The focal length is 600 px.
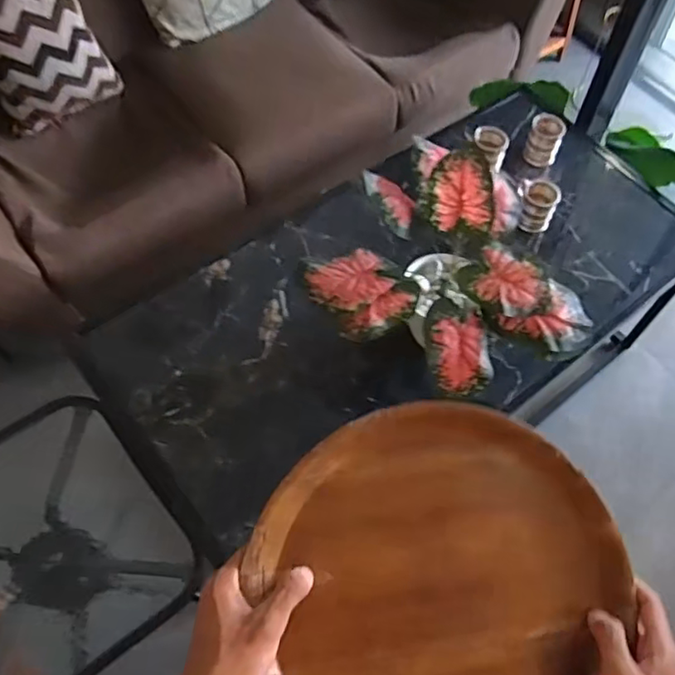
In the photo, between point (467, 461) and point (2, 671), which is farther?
point (2, 671)

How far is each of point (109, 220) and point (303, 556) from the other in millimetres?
1190

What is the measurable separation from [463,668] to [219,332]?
850 mm

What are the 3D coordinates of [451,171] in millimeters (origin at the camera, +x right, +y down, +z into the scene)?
(170, -241, 880)

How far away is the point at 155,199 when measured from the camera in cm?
147.7

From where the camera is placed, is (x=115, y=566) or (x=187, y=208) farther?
(x=187, y=208)

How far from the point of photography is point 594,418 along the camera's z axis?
1.632m

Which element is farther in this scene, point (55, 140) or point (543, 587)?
point (55, 140)

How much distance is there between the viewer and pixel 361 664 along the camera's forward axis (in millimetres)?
416

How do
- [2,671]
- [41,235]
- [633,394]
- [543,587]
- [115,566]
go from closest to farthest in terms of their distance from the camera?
[543,587] < [2,671] < [115,566] < [41,235] < [633,394]

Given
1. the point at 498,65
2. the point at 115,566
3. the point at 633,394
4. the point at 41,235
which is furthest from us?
the point at 498,65

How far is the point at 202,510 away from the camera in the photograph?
3.330 ft

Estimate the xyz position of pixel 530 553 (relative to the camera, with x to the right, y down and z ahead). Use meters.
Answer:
(0.152, 0.170, 0.446)

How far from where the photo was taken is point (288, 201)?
158.5 cm

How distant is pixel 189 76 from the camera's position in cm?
168.9

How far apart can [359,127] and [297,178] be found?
0.738 feet

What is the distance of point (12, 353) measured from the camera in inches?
63.09

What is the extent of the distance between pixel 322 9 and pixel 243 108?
1.372 feet

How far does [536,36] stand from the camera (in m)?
1.828

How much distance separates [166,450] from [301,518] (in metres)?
0.666

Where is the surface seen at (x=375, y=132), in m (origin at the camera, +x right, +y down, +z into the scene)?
(0.110, -0.551, 1.659)

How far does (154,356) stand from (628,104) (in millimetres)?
2267

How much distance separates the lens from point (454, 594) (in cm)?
43.0
